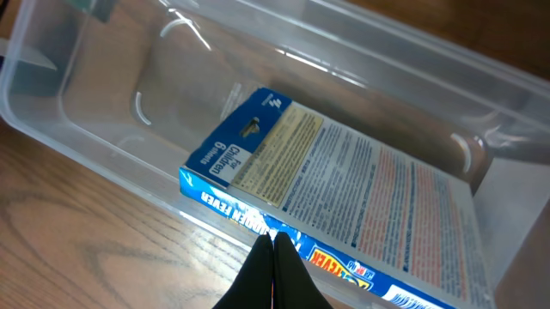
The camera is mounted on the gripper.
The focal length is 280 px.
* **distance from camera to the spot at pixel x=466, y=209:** 179 millimeters
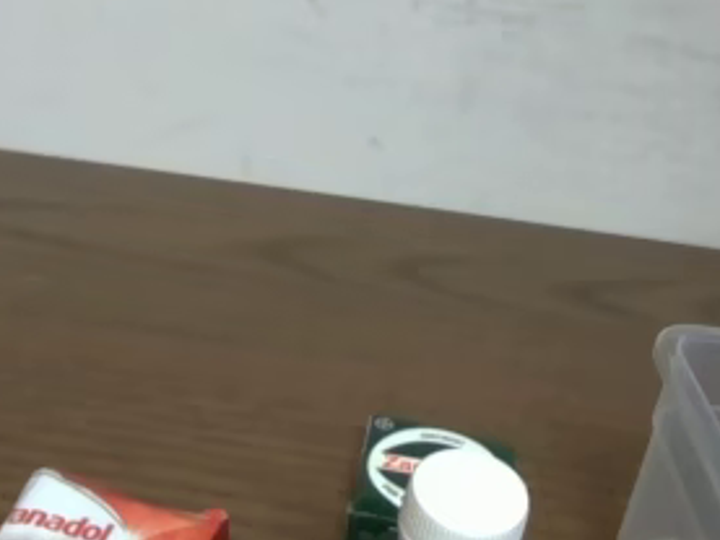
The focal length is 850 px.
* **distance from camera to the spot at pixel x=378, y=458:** 327 millimeters
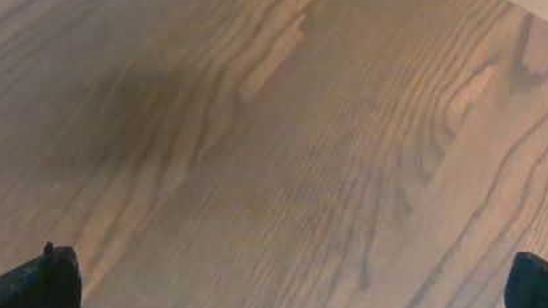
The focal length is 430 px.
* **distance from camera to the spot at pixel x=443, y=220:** 378 millimeters
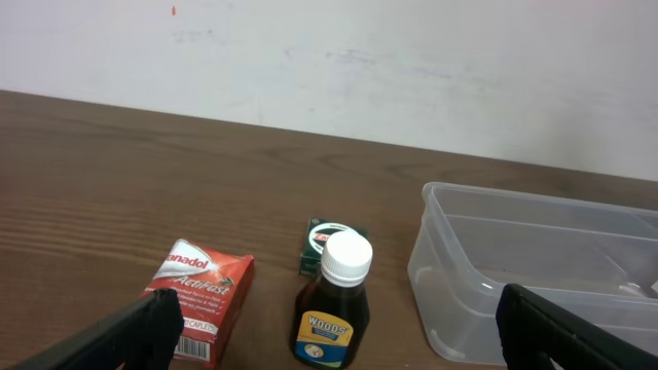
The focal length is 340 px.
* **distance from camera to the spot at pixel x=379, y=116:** 579 millimeters
